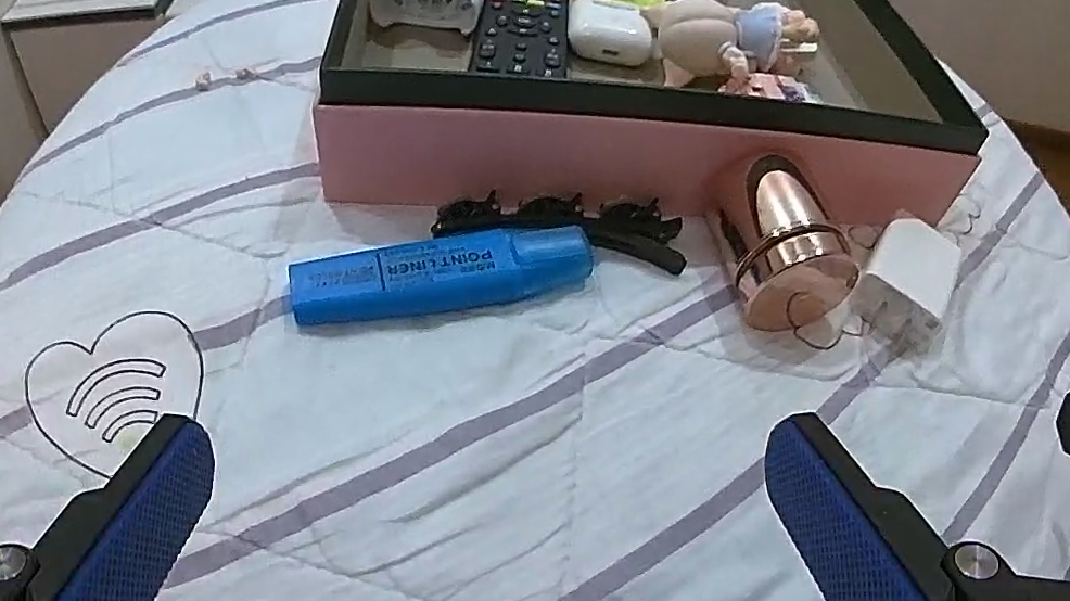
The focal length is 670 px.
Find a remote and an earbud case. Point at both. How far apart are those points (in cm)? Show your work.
Remote: at (522, 29), depth ≈ 30.6 cm
Earbud case: at (611, 27), depth ≈ 30.8 cm
Offset in the image plane ≈ 4.3 cm
Depth offset = 30.8 − 30.6 = 0.2 cm
Straight-line distance = √(offset in the image plane² + depth offset²) = √(4.3² + 0.2²) = 4.3 cm
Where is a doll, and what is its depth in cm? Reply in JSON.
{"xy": [723, 33], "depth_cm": 28.6}
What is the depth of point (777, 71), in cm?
30.2
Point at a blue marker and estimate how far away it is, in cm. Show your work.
Location: (441, 277)
Edges: (287, 299), (593, 252)
Size in pixels = √((593 − 287)² + (299 − 252)²) = 310 px
Actual size ≈ 10.3 cm
Distance from the camera = focal length × actual size ÷ size in pixels = 670 × 10.3 ÷ 310 = 22.3 cm
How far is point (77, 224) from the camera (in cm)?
22.7
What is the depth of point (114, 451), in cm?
17.2
